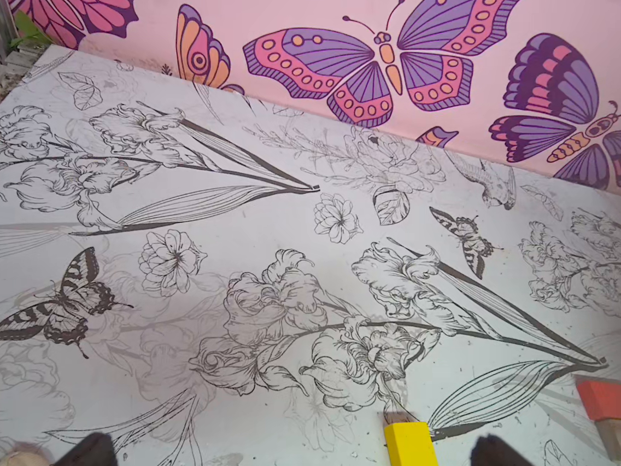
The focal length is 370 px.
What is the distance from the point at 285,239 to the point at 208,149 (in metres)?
0.135

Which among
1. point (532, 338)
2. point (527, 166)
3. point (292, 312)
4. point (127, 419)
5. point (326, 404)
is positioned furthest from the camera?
point (527, 166)

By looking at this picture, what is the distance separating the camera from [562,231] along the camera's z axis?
50.8cm

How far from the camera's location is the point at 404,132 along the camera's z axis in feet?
1.825

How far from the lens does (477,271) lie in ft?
1.366

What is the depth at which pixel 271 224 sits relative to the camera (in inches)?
14.63

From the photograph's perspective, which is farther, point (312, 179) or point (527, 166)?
point (527, 166)

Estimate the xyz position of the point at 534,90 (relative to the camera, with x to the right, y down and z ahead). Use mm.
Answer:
(301, -179, 517)

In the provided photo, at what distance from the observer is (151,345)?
0.882 feet

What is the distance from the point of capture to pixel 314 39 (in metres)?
0.466

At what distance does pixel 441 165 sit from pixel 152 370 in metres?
0.432

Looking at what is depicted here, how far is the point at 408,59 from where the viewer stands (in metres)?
0.485

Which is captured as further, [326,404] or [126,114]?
[126,114]

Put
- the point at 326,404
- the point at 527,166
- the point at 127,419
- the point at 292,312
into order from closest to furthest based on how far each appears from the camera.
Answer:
the point at 127,419, the point at 326,404, the point at 292,312, the point at 527,166

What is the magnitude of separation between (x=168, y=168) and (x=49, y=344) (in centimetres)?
18.9

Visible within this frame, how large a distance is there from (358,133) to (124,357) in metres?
0.382

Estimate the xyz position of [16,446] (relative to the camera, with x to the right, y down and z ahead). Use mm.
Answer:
(-179, 122, 212)

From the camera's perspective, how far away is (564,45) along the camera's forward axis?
47.5cm

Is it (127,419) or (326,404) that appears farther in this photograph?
(326,404)

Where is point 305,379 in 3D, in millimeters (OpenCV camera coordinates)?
(-5, 109, 288)

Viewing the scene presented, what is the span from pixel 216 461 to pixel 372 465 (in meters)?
0.113

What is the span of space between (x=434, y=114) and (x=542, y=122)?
0.158 meters

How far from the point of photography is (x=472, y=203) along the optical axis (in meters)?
0.487
